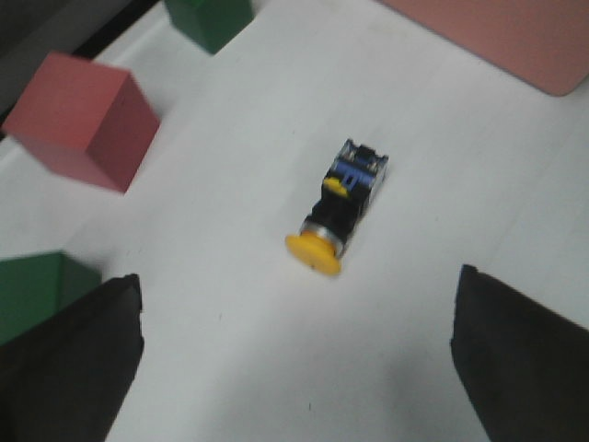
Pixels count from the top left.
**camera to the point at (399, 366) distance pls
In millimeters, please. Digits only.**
260

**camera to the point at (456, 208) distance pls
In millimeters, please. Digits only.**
293

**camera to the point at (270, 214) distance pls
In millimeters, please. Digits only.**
304

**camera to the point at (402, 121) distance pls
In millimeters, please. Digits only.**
322

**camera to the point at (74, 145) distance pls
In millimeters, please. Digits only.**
266

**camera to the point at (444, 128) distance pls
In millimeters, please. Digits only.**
316

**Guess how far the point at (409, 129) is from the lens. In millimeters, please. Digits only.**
319

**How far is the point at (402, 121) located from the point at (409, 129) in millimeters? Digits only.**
8

